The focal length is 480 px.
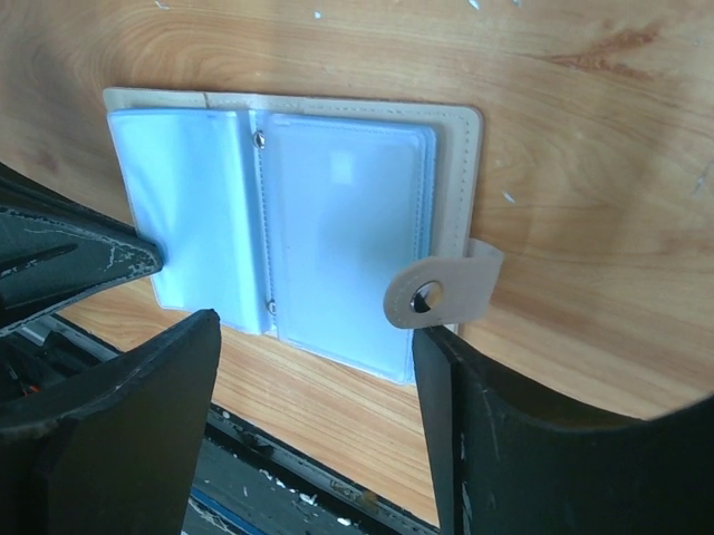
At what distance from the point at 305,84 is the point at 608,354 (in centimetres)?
13.0

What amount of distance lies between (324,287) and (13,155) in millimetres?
212

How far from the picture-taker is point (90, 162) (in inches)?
9.10

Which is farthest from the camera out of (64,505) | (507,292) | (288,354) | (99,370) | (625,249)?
(288,354)

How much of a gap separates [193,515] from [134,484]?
28.8 cm

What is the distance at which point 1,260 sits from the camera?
0.603 ft

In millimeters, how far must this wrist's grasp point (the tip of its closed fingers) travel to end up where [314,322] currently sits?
45

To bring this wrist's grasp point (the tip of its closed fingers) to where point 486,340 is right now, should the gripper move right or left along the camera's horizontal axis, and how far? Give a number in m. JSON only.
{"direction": "right", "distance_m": 0.058}

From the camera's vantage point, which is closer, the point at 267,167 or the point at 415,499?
the point at 267,167

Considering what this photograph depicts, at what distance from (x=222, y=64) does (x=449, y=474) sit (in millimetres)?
153

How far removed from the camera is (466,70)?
135 mm

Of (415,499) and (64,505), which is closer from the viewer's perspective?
(64,505)

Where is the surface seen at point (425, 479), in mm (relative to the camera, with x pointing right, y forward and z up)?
(30, 213, -94)

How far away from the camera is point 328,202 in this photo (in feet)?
0.548

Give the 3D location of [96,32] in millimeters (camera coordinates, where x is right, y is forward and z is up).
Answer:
(-110, 194, 99)

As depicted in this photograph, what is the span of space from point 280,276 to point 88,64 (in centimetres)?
12.9

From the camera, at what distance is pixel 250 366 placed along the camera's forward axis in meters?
0.237

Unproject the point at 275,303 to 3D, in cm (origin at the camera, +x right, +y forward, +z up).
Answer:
(-3.5, 20.1, -1.5)

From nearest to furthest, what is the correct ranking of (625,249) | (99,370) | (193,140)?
(99,370)
(625,249)
(193,140)

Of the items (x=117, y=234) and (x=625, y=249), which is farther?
(x=117, y=234)

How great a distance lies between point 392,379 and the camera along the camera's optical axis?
189 millimetres

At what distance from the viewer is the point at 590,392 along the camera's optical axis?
0.159 meters

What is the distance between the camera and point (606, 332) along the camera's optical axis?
5.85 inches

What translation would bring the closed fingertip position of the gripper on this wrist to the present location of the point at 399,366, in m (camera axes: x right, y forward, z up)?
(0.030, 0.034, -0.020)

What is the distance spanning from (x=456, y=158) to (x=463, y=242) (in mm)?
26

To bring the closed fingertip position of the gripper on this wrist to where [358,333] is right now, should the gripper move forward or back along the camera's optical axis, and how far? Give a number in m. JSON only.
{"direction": "forward", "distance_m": 0.037}

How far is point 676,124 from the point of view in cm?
11.9
